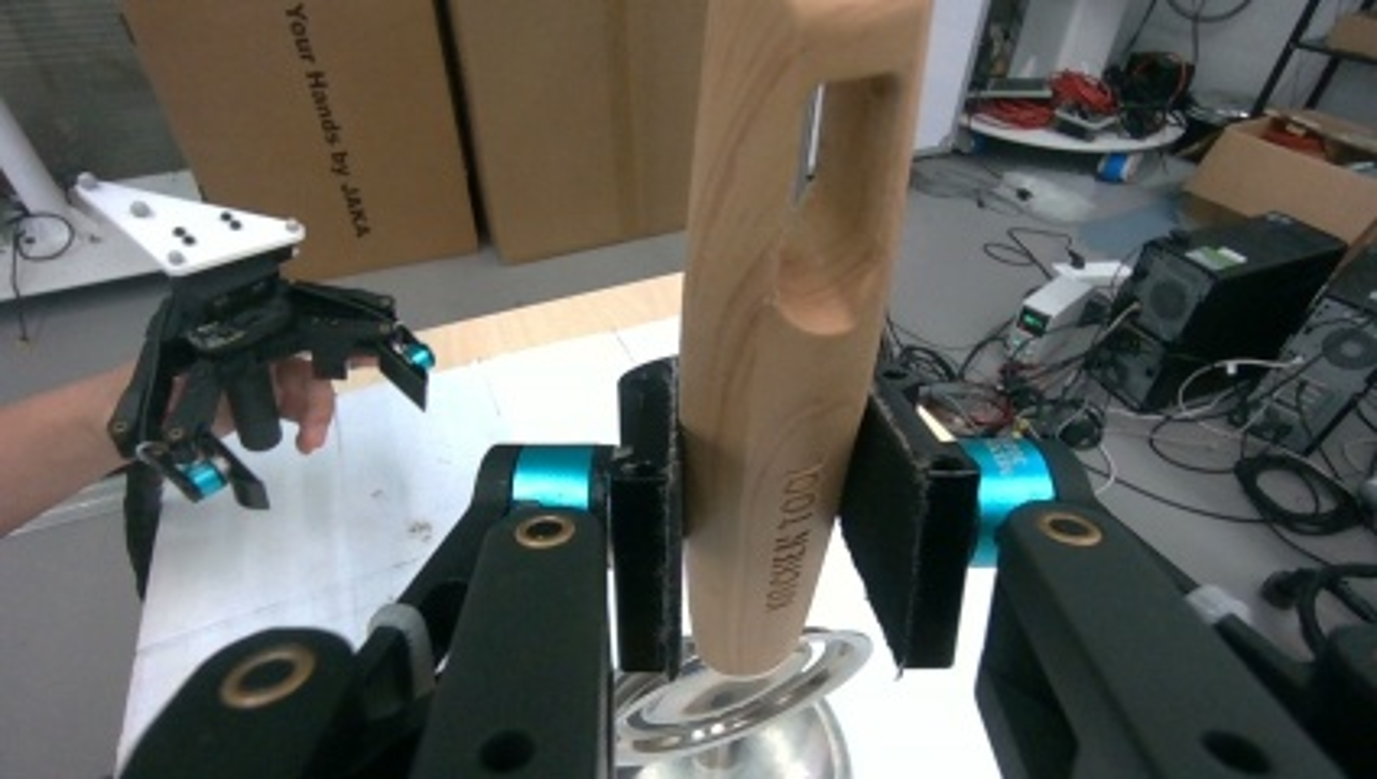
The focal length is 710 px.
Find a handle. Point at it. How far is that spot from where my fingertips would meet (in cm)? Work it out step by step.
Where the fingertips would meet: at (743, 430), depth ≈ 11.2 cm
Handle: at (797, 332), depth ≈ 7.6 cm
Ahead = object depth - fingertip depth = 7.6 - 11.2 = -3.6 cm
Right of the fingertips ≈ 0.3 cm
Down from the fingertips ≈ -1.3 cm
Straight-line distance = √(ahead² + right² + down²) = √((-3.6)² + 0.3² + (-1.3)²) = 3.8 cm
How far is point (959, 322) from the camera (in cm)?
185.0
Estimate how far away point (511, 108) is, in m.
1.769
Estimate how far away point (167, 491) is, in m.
0.514
